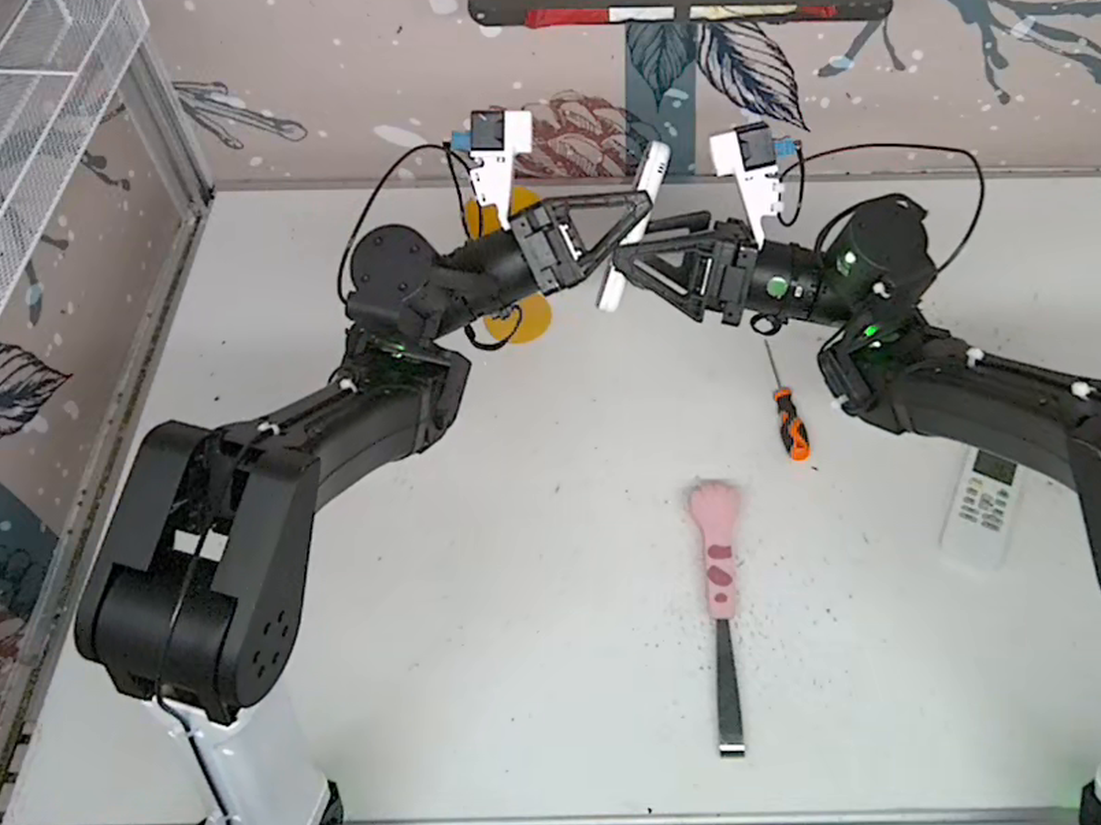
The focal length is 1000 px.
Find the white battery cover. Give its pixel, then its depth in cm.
(686, 471), 98.3 cm
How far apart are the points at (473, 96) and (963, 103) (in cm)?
59.3
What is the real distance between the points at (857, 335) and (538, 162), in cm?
63.4
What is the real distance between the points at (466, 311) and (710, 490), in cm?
32.4
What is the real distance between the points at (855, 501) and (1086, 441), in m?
0.442
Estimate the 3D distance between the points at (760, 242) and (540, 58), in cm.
50.7
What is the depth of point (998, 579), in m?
0.906
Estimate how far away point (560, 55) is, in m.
1.154
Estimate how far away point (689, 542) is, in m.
0.933
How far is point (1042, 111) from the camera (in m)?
1.216
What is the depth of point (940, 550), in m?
0.921
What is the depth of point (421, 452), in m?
0.707
